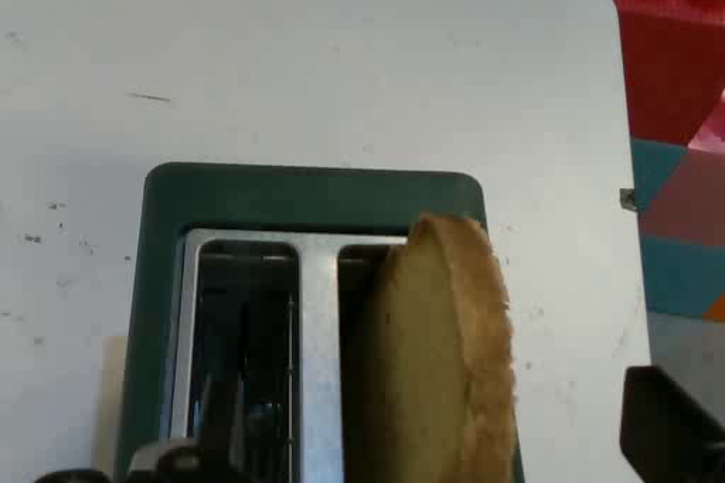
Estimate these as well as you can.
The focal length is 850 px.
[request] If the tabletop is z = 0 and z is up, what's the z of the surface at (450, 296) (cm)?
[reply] It's 20.8 centimeters up.
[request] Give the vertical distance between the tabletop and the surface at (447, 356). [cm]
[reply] It's 20.1 centimeters up.
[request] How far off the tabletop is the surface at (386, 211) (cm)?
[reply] Its height is 16.3 centimeters.
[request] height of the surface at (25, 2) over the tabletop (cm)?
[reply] Its height is 0.0 centimeters.
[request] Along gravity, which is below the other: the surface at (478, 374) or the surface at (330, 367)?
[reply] The surface at (330, 367) is lower.
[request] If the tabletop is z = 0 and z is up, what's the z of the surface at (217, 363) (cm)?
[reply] Its height is 7.2 centimeters.
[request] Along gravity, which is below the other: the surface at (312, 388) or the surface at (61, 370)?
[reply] It's the surface at (61, 370).
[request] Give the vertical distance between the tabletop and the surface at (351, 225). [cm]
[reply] It's 16.2 centimeters up.
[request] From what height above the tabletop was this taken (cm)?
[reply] The camera is at 41.3 centimeters.
